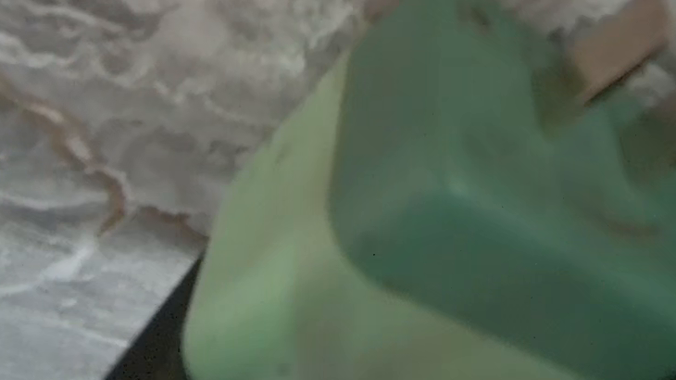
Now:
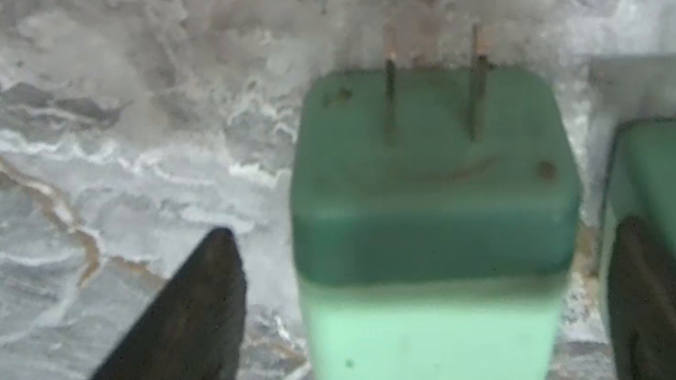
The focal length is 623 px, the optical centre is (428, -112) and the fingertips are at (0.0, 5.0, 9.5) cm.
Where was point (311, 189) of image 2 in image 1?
[453, 148]
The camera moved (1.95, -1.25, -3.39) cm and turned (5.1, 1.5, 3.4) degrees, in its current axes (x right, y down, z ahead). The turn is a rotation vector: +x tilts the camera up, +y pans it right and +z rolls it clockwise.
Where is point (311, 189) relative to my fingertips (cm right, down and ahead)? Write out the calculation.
In image 1: (453, 148)
Lens distortion: small
Without the rotation = (453, 148) rotated by (-5.1, -1.5, -3.4) degrees = (455, 214)
Parallax in x = 455 - 311 = 144 px
Pixels from centre = 455 - 428 = 27 px
Depth = (focal length · move right - pixels from centre · move ahead) / parallax = (623 · 1.95 - 27 · (-3.39)) / 144 = (1214.85 - (-91.53)) / 144 = 1306.38 / 144 = 9.1 cm
Right of the camera ≈ -1.7 cm
Down from the camera ≈ 4.1 cm
Offset = (right, down, depth) - fingertips = (-1.7, 4.1, 9.1) - (0.0, 5.0, 9.5) = (-1.7, -0.9, -0.4) cm
Between the fingers? maybe
